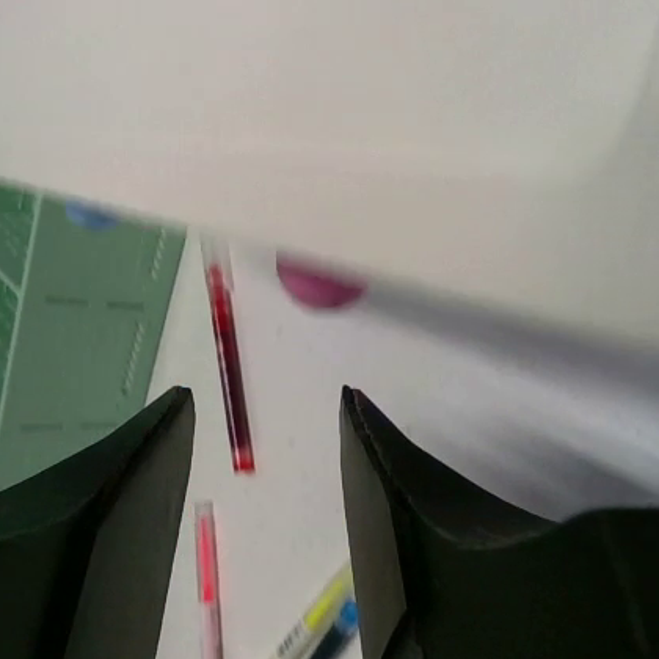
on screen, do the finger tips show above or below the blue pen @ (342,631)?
above
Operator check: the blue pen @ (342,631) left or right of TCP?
right
